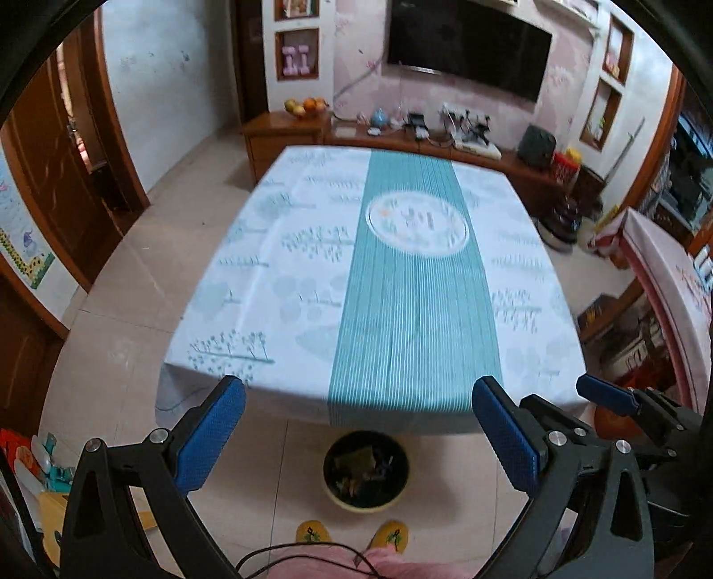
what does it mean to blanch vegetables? Boil briefly, then chill in ice water
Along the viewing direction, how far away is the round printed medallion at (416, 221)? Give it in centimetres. It's about 51.3cm away.
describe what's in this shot A wide-angle view of a room with a cloth-covered table in the middle, a wall-mounted TV and wooden cabinet behind it, and dark gripper jaws with blue pads in the foreground.
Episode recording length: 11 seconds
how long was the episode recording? It was 11 seconds long.
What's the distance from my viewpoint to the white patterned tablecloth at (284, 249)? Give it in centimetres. The white patterned tablecloth at (284, 249) sits about 45.4cm away.
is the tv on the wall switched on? No, its screen is dark.
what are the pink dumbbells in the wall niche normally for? They're used for strength exercises.
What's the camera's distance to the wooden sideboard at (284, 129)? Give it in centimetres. 132.3cm.
